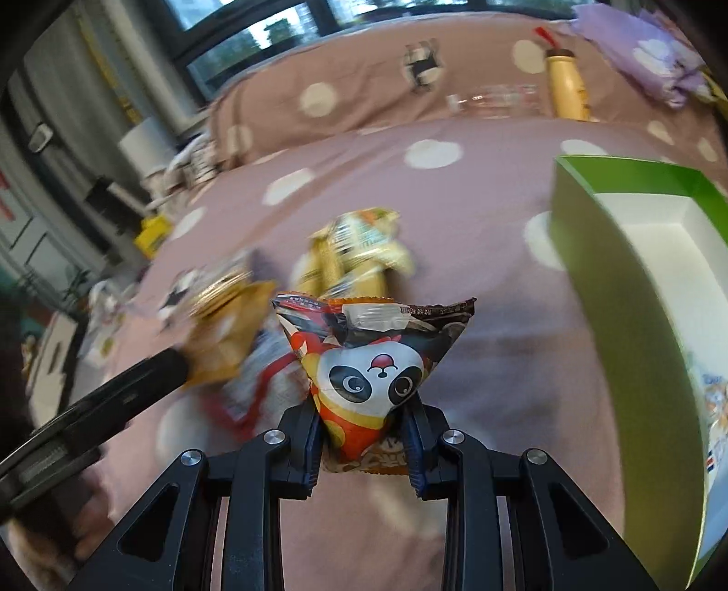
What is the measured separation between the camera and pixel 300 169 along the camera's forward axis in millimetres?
375

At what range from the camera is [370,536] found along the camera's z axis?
11.3 centimetres

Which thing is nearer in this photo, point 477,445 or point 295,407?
point 477,445

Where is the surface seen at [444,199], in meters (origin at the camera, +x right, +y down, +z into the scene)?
(0.077, -0.093, 0.253)

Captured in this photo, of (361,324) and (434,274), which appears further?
(434,274)

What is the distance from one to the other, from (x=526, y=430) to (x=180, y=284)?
1.261ft

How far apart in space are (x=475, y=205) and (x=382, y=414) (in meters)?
0.217

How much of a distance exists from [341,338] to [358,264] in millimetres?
89

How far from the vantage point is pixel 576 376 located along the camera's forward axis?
130mm

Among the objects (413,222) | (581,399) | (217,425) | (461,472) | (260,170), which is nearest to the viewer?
(461,472)

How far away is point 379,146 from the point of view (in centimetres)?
35.0

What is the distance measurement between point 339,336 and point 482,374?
9.9 cm

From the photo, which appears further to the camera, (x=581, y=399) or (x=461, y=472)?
(x=581, y=399)

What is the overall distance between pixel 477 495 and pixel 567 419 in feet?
0.370

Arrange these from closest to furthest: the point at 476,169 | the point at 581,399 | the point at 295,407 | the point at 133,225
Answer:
the point at 295,407 → the point at 581,399 → the point at 476,169 → the point at 133,225

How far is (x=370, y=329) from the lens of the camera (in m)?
0.104

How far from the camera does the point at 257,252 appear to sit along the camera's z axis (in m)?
0.292

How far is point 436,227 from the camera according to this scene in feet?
0.771

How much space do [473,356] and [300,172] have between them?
1.109 ft

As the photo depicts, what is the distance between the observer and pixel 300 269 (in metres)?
0.256

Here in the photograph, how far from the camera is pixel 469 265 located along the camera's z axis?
20.1 cm

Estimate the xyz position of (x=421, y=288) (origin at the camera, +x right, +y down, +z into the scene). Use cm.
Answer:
(4.1, -0.5, 20.3)

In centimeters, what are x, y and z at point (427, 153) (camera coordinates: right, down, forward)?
(7.7, -17.5, 31.1)
